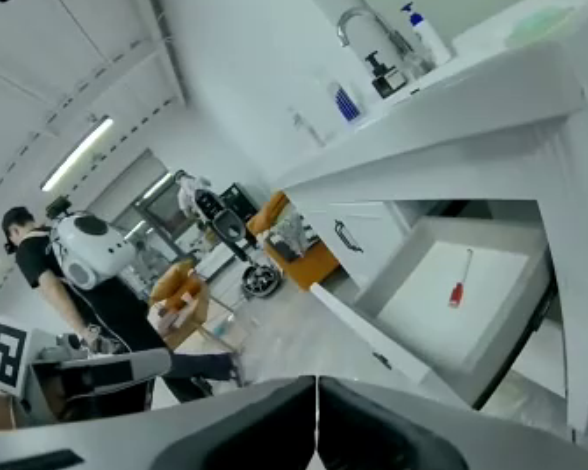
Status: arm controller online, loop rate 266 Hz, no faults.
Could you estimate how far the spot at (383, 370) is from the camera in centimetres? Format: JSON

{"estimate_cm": 90}

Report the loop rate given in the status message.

266 Hz

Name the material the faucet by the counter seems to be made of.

Shiny metal

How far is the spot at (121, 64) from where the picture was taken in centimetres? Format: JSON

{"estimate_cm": 247}

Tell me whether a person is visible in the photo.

Yes, a person in dark clothing is on the left side.

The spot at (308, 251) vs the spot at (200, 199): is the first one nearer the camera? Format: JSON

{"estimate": true}

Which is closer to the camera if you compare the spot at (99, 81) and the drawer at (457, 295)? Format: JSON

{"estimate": "drawer at (457, 295)"}

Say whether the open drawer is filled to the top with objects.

No, it's mostly empty.

